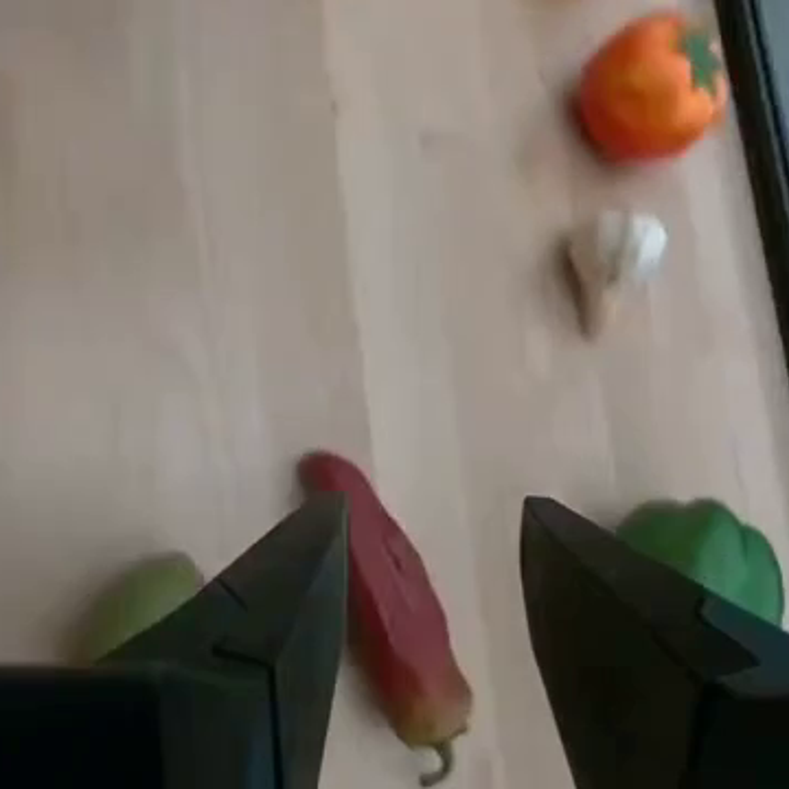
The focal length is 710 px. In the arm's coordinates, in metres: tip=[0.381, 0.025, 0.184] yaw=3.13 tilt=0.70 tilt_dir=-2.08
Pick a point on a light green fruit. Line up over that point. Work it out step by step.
Light green fruit: at (163, 579)
Where the gripper would land: (223, 554)
Gap right in the picture ≈ -0.026 m
Gap up in the picture ≈ -0.009 m
Picture right, in the arm's axes = (cos(yaw), sin(yaw)) = (cos(3.13), sin(3.13)) = (-1.000, 0.012)
Picture up, in the arm's axes = (-sin(yaw), cos(yaw)) = (-0.012, -1.000)
Move = gap right × picture right + gap up × picture up = -0.026 × (-1.000, 0.012) + (-0.009) × (-0.012, -1.000) = (0.026, 0.009) m
Target = tip + move = (0.381, 0.025) + (0.026, 0.009) = (0.407, 0.034) m
Distance to move = √(0.026² + 0.009²) = 0.028 m
Lined up before the move (within 0.02 m)? 0.028 ≥ 0.02, so no
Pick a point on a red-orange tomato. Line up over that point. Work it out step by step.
Red-orange tomato: at (656, 90)
Where the gripper would land: (223, 554)
Gap right in the picture ≈ 0.203 m
Gap up in the picture ≈ 0.238 m
Picture right, in the arm's axes = (cos(yaw), sin(yaw)) = (cos(3.13), sin(3.13)) = (-1.000, 0.012)
Picture up, in the arm's axes = (-sin(yaw), cos(yaw)) = (-0.012, -1.000)
Move = gap right × picture right + gap up × picture up = 0.203 × (-1.000, 0.012) + 0.238 × (-0.012, -1.000) = (-0.206, -0.236) m
Target = tip + move = (0.381, 0.025) + (-0.206, -0.236) = (0.175, -0.211) m
Distance to move = √((-0.206)² + (-0.236)²) = 0.313 m
Lined up before the move (within 0.02 m)? 0.313 ≥ 0.02, so no
